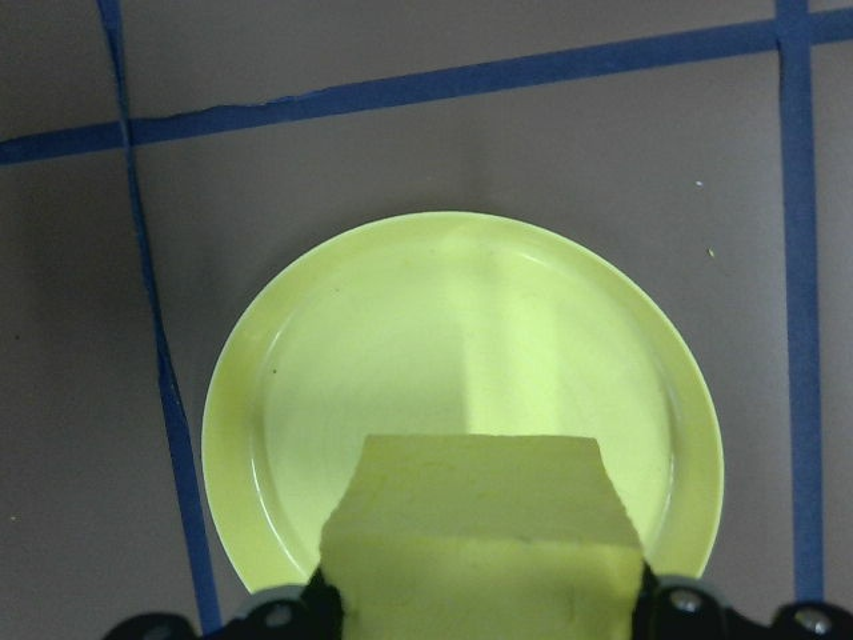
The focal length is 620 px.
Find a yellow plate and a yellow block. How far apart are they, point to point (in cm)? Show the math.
Yellow plate: pixel (467, 335), depth ≈ 24.0 cm
Yellow block: pixel (480, 527), depth ≈ 12.6 cm
Offset in the image plane ≈ 3.6 cm
Depth offset = 24.0 − 12.6 = 11.4 cm
Straight-line distance = √(offset in the image plane² + depth offset²) = √(3.6² + 11.4²) = 12.0 cm
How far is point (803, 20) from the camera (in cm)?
21.0
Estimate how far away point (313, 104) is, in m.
0.238
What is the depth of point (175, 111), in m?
0.246
